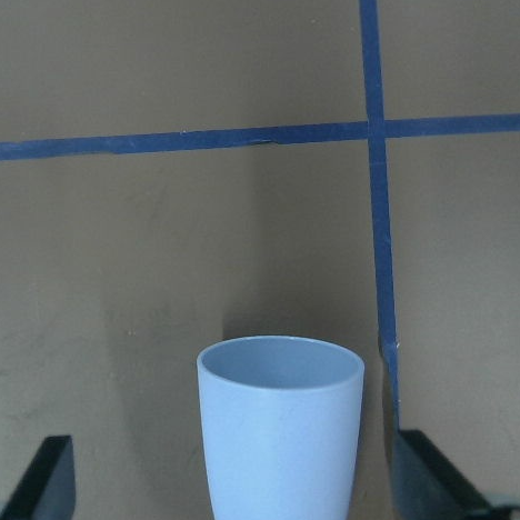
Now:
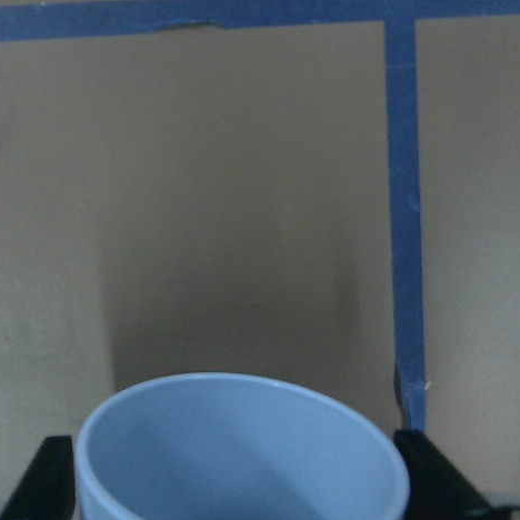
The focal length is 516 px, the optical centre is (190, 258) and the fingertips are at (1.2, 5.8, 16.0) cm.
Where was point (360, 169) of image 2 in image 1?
[356, 220]
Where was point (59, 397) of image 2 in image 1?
[184, 349]
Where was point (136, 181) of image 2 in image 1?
[233, 226]
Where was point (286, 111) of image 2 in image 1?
[314, 188]
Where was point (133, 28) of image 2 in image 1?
[232, 144]
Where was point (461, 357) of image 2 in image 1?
[416, 328]
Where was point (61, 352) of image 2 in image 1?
[186, 323]
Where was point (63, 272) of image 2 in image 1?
[190, 277]
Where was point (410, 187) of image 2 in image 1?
[384, 229]
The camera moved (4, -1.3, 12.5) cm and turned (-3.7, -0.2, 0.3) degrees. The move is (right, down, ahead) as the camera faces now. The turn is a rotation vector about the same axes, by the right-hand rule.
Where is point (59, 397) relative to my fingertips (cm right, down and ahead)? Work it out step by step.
In image 1: (184, 349)
Lens distortion: small
With the camera's turn undone = (184, 349) rotated by (3.7, 0.2, -0.3) degrees = (186, 315)
Disparity in x = 186 - 59 = 127 px
Pixels from centre = 186 - 190 = -4 px
Depth = (focal length × move right - pixels from centre × move ahead) / disparity = (516 × 4 - (-4) × 12.5) / 127 = (2064 - (-50)) / 127 = 2114 / 127 = 16.6 cm
Right of the camera = (x - centre x) × depth / focal length = (59 - 190) × 16.6 / 516 = -4.2 cm
Down from the camera = (y - centre y) × depth / focal length = (397 - 258) × 16.6 / 516 = 4.5 cm
Offset = (right, down, depth) - fingertips = (-4.2, 4.5, 16.6) - (1.2, 5.8, 16.0) = (-5.4, -1.3, 0.6) cm
Between the fingers? no
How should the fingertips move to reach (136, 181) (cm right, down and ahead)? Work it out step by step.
In image 1: (233, 226)
Lens distortion: small
With the camera's turn undone = (233, 226) rotated by (3.7, 0.2, -0.3) degrees = (235, 192)
Disparity in x = 235 - 136 = 99 px
Pixels from centre = 235 - 190 = 45 px
Depth = (focal length × move right - pixels from centre × move ahead) / disparity = (516 × 4 - 45 × 12.5) / 99 = (2064 - 562.5) / 99 = 1501.5 / 99 = 15.2 cm
Right of the camera = (x - centre x) × depth / focal length = (136 - 190) × 15.2 / 516 = -1.6 cm
Down from the camera = (y - centre y) × depth / focal length = (181 - 258) × 15.2 / 516 = -2.3 cm
Offset = (right, down, depth) - fingertips = (-1.6, -2.3, 15.2) - (1.2, 5.8, 16.0) = (-2.8, -8.1, -0.8) cm
Between the fingers? no
